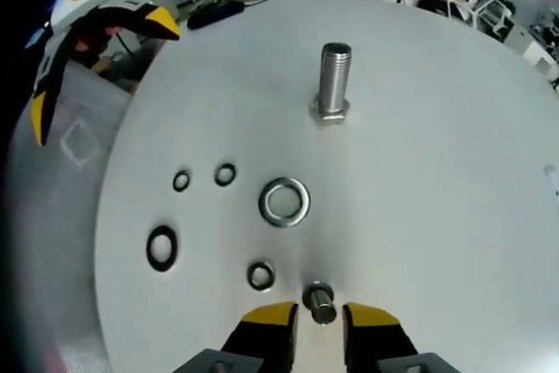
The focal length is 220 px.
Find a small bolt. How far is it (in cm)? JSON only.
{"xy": [320, 301], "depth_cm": 11.6}
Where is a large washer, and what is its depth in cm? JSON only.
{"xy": [285, 201], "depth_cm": 14.5}
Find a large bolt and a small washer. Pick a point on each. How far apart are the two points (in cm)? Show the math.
Large bolt: pixel (332, 78), depth: about 12.5 cm
Small washer: pixel (261, 274), depth: about 13.2 cm
Offset across the image: about 13.8 cm
Depth offset = 13.2 - 12.5 = 0.7 cm
Distance = sqrt(offset across the image^2 + depth offset^2) = sqrt(13.8^2 + 0.7^2) = 13.8 cm
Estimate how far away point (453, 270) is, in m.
0.131
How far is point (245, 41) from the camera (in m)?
0.212
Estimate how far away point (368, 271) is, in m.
0.132
